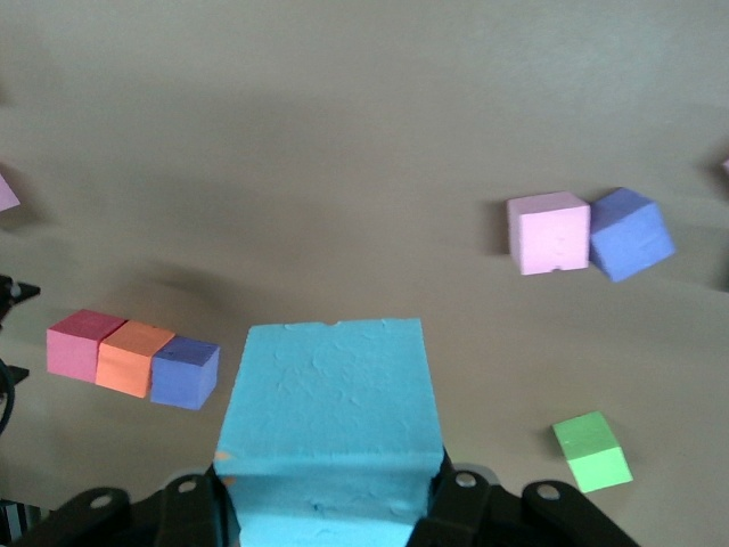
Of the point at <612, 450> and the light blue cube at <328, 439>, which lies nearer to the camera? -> The light blue cube at <328, 439>.
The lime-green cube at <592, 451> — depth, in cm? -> 51.6 cm.
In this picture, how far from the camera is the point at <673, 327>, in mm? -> 500 mm.
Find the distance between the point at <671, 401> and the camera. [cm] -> 54.1 cm.
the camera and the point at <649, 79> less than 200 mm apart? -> No.
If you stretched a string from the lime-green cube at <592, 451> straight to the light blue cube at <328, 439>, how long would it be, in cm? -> 51.2 cm.
